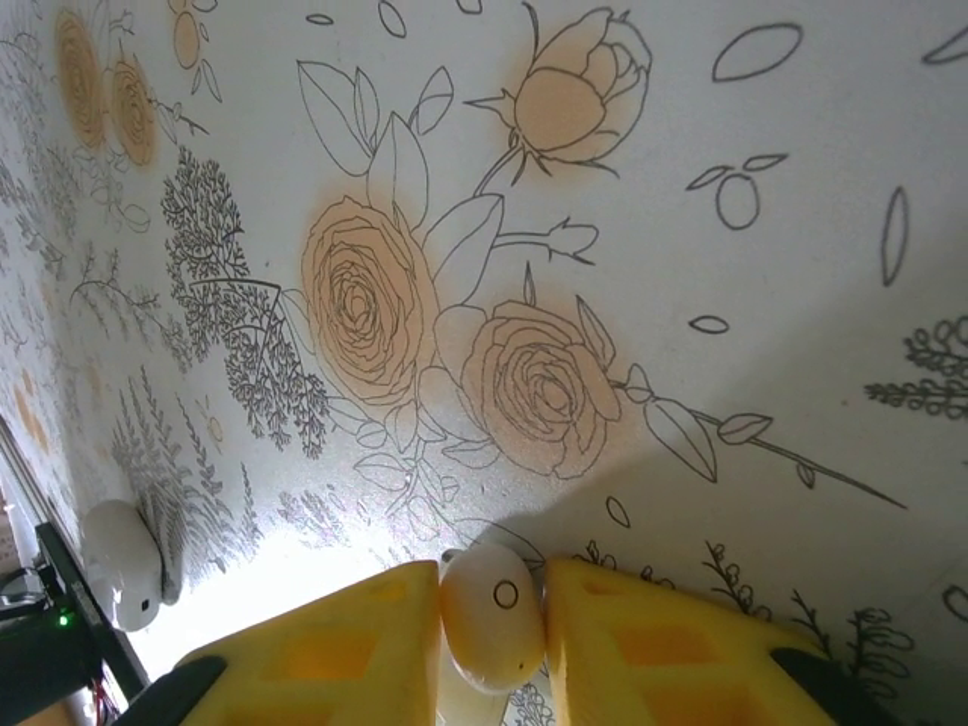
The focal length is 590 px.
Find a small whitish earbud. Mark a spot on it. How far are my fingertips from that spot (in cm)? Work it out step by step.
Where the fingertips would meet: at (495, 587), depth: about 9.3 cm
Small whitish earbud: at (489, 598), depth: about 8.8 cm
Forward = object depth - fingertip depth = 8.8 - 9.3 = -0.5 cm
Right of the fingertips: about -0.1 cm
Down from the fingertips: about 0.0 cm
Straight-line distance = sqrt(forward^2 + right^2 + down^2) = sqrt((-0.5)^2 + (-0.1)^2 + 0.0^2) = 0.5 cm
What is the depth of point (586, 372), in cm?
7.9
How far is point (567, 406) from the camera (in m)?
0.083
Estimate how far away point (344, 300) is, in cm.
11.3
